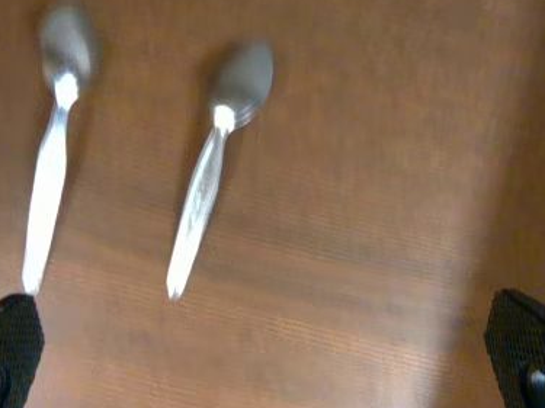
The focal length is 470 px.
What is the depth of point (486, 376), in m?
0.245
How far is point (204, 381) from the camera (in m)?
0.239
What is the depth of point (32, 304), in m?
0.094
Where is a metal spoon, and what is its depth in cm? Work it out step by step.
Pixel: (244, 77)
Endpoints: (174, 243), (261, 42)
Size in pixels = sqrt((261 - 174)^2 + (243 - 42)^2) = 219 px
Real size ≈ 10.7 cm
Distance from the camera = focal length * real size / size in pixels = 470 * 10.7 / 219 = 23.0 cm
